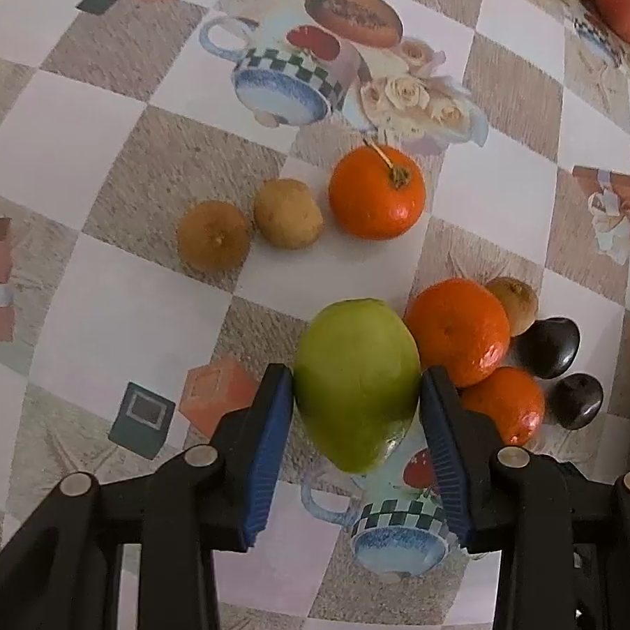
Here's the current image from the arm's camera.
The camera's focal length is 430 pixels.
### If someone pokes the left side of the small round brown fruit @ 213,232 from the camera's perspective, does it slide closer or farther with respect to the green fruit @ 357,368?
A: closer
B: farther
A: closer

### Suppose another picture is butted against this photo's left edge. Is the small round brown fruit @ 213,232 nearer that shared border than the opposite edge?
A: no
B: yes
B: yes

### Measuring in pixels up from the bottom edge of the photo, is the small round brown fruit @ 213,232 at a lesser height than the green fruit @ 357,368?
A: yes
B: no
B: no

